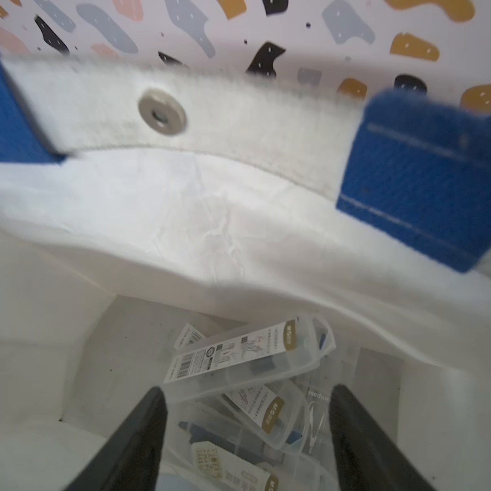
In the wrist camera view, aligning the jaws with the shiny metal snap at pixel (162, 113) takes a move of 2.7 centimetres to the left and 8.3 centimetres up.
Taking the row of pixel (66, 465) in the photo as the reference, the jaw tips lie above it.
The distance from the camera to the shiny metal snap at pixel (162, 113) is 8.4 centimetres.
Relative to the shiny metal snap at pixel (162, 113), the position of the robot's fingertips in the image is lower.
